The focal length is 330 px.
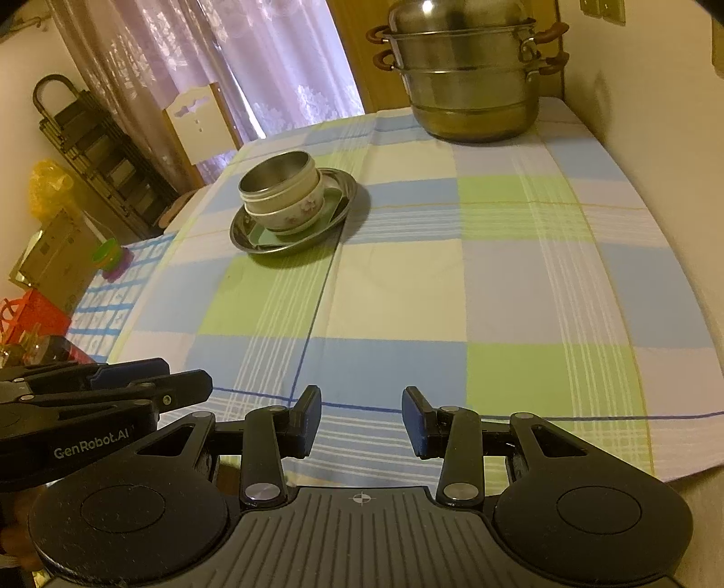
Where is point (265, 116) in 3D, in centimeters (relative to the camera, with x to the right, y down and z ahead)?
(-52.6, -109.2, 160.3)

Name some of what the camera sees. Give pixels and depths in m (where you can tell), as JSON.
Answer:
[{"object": "chair", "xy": [204, 122], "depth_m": 1.356}, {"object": "steel bowl", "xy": [276, 179]}, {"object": "green square dish", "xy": [258, 238], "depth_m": 0.525}, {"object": "large stacked steel steamer pot", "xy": [475, 73], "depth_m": 0.413}, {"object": "floral ceramic bowl", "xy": [299, 213], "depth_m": 0.451}]

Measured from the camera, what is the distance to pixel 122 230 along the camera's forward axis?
5.876 feet

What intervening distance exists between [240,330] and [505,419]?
328 millimetres

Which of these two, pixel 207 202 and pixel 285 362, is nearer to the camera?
pixel 285 362

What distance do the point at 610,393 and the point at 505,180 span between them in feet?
1.137

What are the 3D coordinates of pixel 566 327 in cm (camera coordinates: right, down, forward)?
(20.5, 1.4, 29.3)

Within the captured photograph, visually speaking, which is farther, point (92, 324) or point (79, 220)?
point (79, 220)

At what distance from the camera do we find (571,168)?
0.431 metres

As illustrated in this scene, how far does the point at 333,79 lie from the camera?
1414 millimetres

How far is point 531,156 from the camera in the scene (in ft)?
1.553

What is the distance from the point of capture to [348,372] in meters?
0.338

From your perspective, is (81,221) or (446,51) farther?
(81,221)

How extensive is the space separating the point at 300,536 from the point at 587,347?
323 millimetres

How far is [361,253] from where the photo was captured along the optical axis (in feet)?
1.437

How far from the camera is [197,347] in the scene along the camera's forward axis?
42.3 cm

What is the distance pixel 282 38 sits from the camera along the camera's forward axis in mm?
1215

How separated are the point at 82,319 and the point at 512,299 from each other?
1664 mm
